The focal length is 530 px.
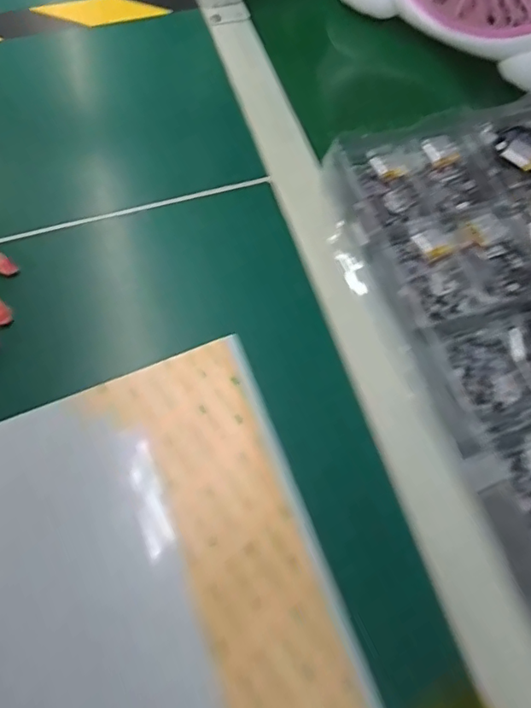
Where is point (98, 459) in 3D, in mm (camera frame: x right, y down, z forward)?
(-100, 54, 345)

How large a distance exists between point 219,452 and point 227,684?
0.336 feet

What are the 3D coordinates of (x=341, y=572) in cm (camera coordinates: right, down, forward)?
(5.4, 14.3, 45.0)

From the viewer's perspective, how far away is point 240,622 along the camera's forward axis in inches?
12.81

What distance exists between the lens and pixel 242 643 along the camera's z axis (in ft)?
1.059

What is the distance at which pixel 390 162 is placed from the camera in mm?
379

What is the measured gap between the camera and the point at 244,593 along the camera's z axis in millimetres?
328

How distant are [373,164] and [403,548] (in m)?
0.274

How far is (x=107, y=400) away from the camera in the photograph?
345 millimetres

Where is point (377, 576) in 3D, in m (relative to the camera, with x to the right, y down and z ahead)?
(0.077, 0.140, 0.434)

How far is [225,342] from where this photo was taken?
0.355m

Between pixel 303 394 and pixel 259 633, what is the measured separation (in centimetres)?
22.4

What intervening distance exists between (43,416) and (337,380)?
10.25 inches

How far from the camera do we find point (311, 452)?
0.501 m

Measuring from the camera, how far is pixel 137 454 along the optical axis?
344mm

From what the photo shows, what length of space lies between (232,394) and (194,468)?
0.151 feet

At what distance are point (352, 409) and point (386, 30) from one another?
386 millimetres

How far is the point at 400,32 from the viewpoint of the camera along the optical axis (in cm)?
49.0
